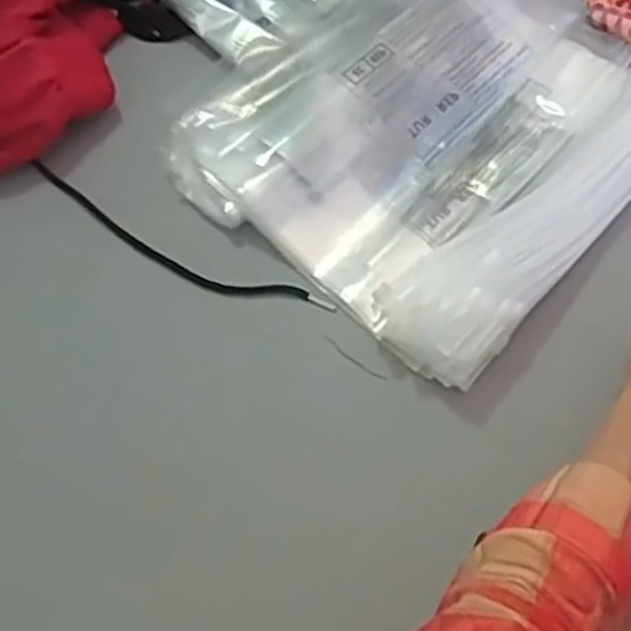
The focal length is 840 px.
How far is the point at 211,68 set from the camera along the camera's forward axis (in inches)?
25.18

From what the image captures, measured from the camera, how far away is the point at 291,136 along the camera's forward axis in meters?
0.56

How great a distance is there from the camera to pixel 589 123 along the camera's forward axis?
57.4 centimetres

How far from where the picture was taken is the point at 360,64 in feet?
1.82

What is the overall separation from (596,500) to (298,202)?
11.01 inches

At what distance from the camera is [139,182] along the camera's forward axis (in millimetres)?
617

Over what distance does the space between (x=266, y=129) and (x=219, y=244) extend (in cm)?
8.6

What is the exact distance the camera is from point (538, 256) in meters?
0.52

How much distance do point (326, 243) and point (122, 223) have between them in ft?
0.49

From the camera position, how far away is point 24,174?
0.63 metres

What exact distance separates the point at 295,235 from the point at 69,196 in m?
0.17

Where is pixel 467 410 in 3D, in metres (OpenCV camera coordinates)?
(0.093, 0.055, 0.521)

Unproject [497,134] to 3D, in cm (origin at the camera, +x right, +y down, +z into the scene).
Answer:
(13.2, -13.1, 59.1)

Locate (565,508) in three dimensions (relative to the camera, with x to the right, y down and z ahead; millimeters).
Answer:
(107, 80, 371)

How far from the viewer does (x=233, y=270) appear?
58.5 centimetres

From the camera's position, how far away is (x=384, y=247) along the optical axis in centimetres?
57.1

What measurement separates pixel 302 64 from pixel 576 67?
0.690 ft

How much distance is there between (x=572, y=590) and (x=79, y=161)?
1.502ft
